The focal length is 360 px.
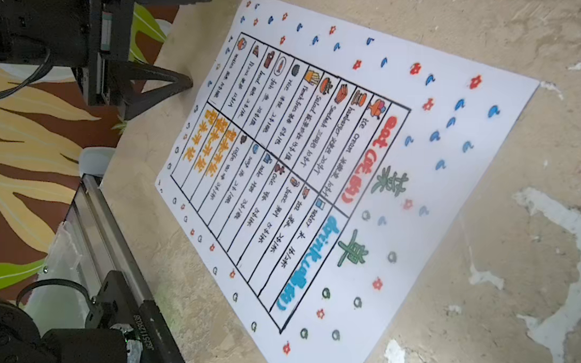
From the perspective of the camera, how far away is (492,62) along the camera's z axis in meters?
0.181

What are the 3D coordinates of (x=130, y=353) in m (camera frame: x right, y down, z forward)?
(-0.132, 0.137, 0.315)

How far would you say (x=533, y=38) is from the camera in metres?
0.170

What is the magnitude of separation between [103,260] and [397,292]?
1.238ft

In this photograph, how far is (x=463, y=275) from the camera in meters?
0.161

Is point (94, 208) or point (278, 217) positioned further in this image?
point (94, 208)

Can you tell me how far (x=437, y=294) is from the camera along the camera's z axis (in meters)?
0.168

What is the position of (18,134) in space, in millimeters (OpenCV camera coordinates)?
(-330, -51, 498)

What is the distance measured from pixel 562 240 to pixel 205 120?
31.3cm

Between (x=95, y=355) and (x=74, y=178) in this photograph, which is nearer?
(x=95, y=355)

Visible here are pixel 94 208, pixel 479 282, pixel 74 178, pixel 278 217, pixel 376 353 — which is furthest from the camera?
pixel 74 178

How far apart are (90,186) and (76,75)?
0.223 metres

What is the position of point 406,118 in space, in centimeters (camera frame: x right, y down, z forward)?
(7.0, -3.4, 20.9)

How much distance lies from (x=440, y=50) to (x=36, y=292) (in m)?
0.614

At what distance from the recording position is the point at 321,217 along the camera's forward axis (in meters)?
0.234

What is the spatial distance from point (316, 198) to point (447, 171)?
0.089m

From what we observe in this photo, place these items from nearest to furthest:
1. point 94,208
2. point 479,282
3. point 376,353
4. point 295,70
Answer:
1. point 479,282
2. point 376,353
3. point 295,70
4. point 94,208

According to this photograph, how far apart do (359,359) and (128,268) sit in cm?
29.3

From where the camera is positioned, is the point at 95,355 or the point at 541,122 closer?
the point at 541,122

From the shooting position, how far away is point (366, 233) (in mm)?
206

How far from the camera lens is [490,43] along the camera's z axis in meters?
0.185

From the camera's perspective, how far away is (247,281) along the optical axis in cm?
26.6

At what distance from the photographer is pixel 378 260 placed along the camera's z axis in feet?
0.643
